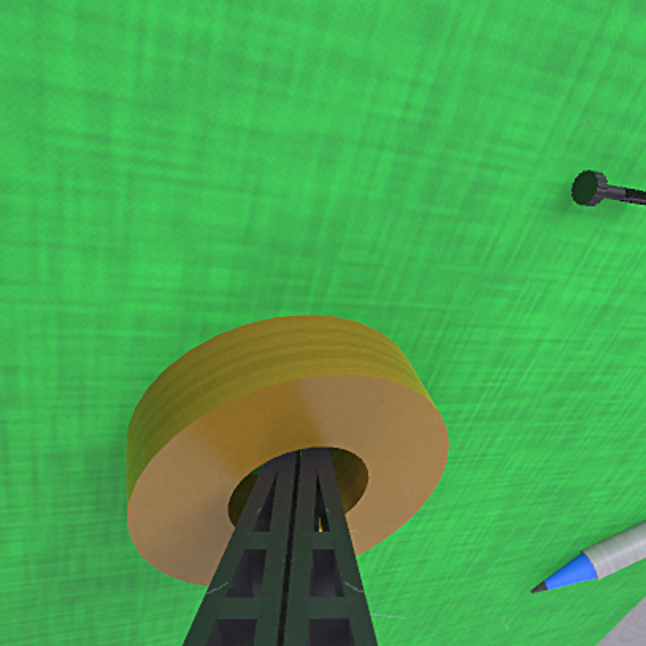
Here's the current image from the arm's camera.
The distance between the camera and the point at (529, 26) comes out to 10 cm.
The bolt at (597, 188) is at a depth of 11 cm.
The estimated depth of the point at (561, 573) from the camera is 23 cm.
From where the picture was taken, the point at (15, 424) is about 12 cm away.
